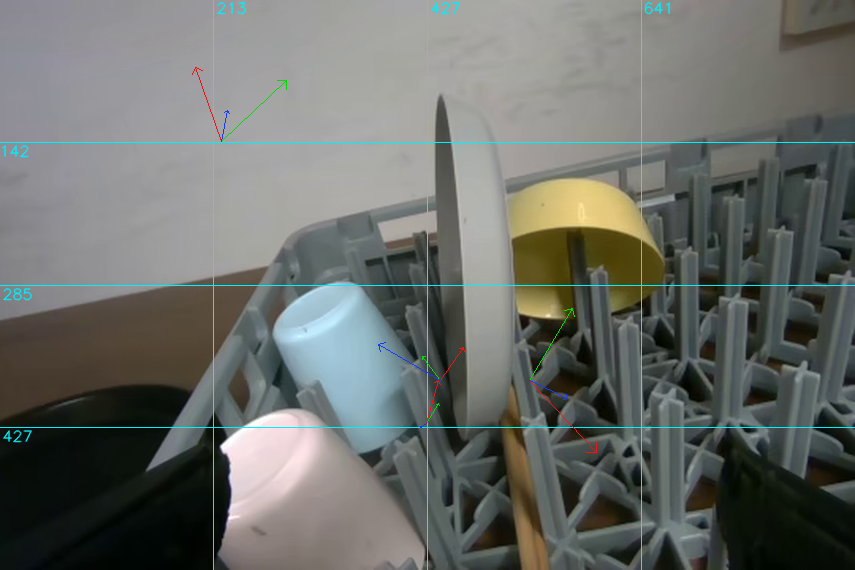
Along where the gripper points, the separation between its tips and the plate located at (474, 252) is 0.120 meters.
